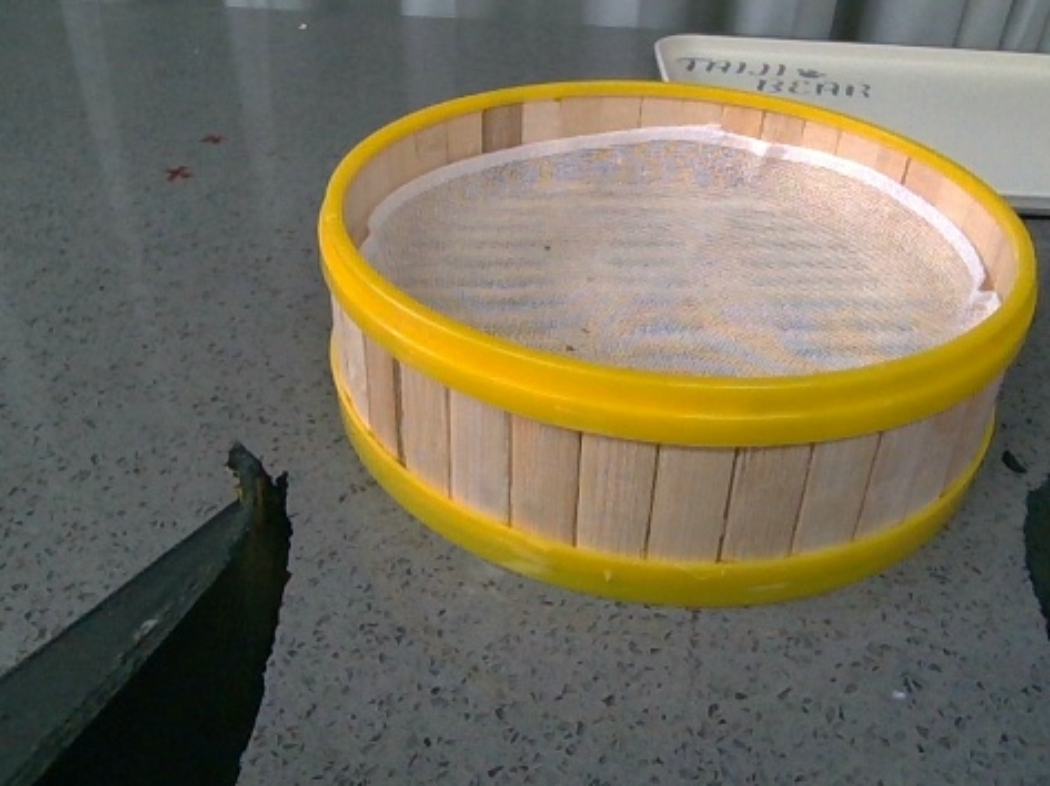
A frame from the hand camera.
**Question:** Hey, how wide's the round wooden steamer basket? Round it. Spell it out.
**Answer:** Seventeen centimetres

